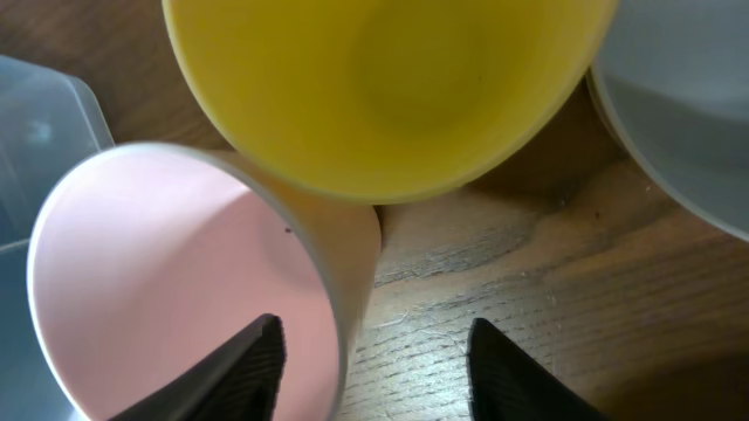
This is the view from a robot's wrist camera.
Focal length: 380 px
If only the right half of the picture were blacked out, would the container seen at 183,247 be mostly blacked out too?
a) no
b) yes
a)
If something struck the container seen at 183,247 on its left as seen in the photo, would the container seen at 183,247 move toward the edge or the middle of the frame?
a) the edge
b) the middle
b)
